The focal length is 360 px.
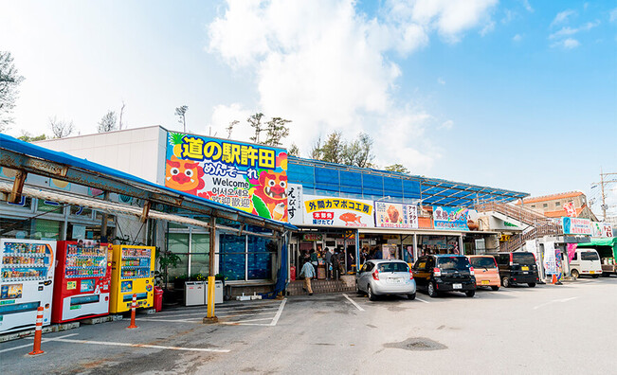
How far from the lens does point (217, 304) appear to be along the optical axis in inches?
565

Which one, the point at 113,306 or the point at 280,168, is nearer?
the point at 113,306

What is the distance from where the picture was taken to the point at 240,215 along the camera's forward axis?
1209 centimetres

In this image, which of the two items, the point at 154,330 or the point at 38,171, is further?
the point at 154,330

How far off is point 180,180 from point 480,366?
14.0 meters

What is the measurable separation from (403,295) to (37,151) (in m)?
14.3

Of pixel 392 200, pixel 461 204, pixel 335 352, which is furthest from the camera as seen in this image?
pixel 461 204

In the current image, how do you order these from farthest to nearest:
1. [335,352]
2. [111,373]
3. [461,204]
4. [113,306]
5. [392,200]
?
[461,204] → [392,200] → [113,306] → [335,352] → [111,373]

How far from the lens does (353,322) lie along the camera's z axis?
31.6 ft

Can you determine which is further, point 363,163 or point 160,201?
point 363,163

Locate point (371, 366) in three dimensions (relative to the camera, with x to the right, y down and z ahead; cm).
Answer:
(98, 280, 568)

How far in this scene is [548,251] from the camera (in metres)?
22.0

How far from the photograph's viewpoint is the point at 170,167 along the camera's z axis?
53.6 ft

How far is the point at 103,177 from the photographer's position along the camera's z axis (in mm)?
6703

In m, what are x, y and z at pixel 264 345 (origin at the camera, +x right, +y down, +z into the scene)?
(-0.87, 3.13, 7.22)

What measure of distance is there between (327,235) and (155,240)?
959cm

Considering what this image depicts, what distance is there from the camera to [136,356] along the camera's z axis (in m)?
6.54

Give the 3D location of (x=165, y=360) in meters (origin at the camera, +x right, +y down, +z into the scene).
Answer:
(-2.46, 2.97, 6.25)

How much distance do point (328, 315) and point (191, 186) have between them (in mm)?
9041

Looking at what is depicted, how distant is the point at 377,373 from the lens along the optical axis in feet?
17.6

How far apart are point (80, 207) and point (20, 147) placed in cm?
822

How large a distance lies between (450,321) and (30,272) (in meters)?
10.4

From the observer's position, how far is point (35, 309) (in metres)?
8.73
